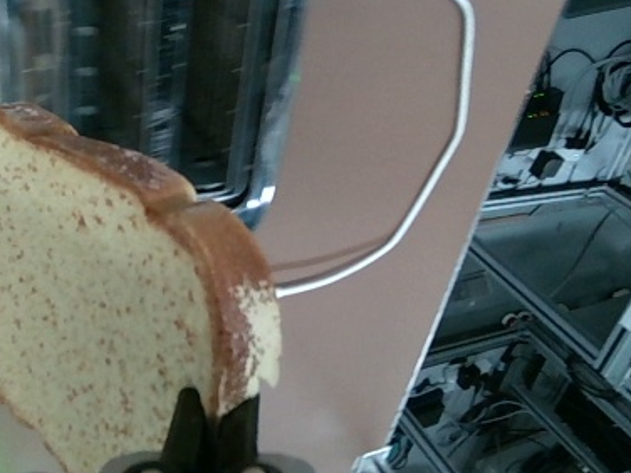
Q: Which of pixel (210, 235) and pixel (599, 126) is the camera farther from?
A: pixel (599, 126)
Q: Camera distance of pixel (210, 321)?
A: approx. 13.8 centimetres
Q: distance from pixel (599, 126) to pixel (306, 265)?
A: approx. 155.0 centimetres
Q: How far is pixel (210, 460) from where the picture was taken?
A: approx. 14.8 centimetres
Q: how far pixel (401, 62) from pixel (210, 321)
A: approx. 52.0 centimetres
